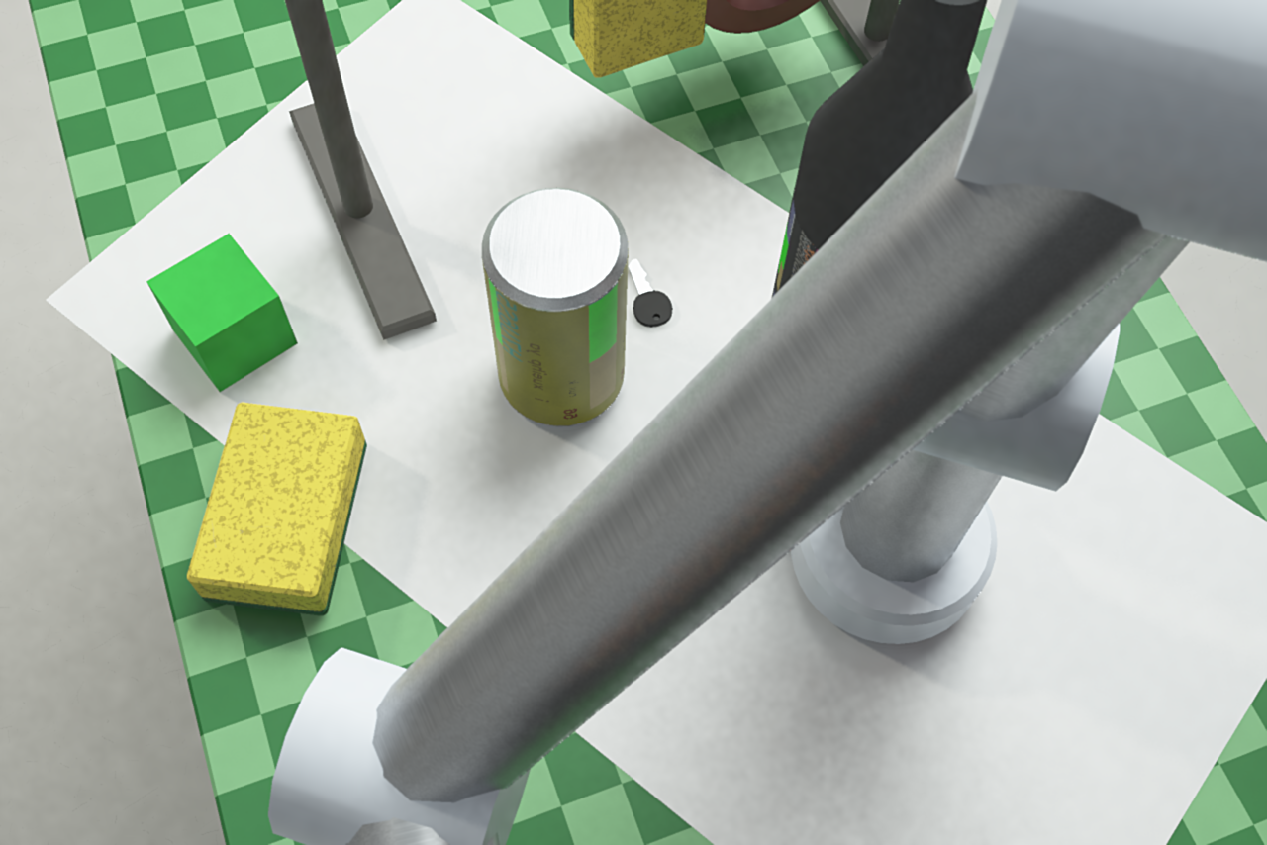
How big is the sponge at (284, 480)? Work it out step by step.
Physical span ≈ 9.8 cm
Edge pixels: (254, 606), (301, 410)
Span in pixels = √((301 - 254)² + (606 - 410)²) = 202 px
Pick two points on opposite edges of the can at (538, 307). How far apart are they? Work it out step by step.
Physical span ≈ 6.2 cm
Edge pixels: (489, 307), (626, 307)
Span in pixels = 626 - 489 = 137 px
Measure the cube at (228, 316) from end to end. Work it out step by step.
Physical span ≈ 6.6 cm
Edge pixels: (190, 255), (259, 366)
Span in pixels = √((259 - 190)² + (366 - 255)²) = 131 px
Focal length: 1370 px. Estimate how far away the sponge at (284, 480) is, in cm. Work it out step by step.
Depth = focal length × physical span / span in pixels = 1370 × 9.8 / 202 = 66.5 cm
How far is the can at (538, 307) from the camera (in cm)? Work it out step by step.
Depth = focal length × physical span / span in pixels = 1370 × 6.2 / 137 = 62.0 cm
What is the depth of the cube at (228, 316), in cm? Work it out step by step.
Depth = focal length × physical span / span in pixels = 1370 × 6.6 / 131 = 69.0 cm
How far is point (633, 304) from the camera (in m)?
0.736
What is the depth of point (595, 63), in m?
0.732
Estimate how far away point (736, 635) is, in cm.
65.7
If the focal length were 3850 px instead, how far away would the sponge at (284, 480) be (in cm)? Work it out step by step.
Depth = focal length × physical span / span in pixels = 3850 × 9.8 / 202 = 186.8 cm
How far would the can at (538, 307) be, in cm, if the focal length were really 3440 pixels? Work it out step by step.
Depth = focal length × physical span / span in pixels = 3440 × 6.2 / 137 = 155.7 cm
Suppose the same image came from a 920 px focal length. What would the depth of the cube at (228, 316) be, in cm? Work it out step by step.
Depth = focal length × physical span / span in pixels = 920 × 6.6 / 131 = 46.4 cm
